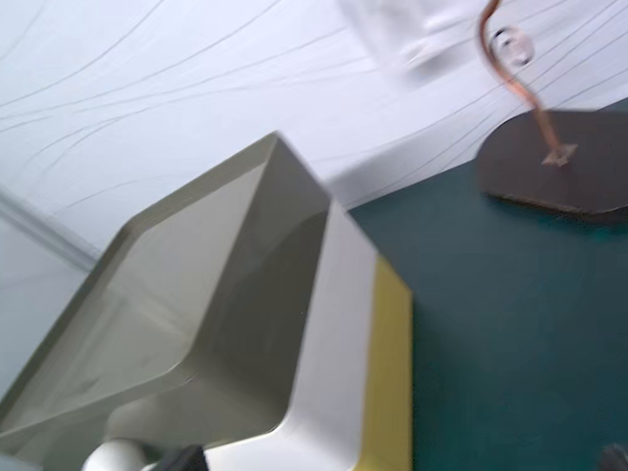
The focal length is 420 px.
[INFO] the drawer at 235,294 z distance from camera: 0.238 m
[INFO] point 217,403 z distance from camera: 0.223 m
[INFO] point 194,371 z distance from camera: 0.211 m
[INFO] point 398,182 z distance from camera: 0.593 m
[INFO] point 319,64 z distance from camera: 0.516 m
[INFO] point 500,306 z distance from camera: 0.362 m
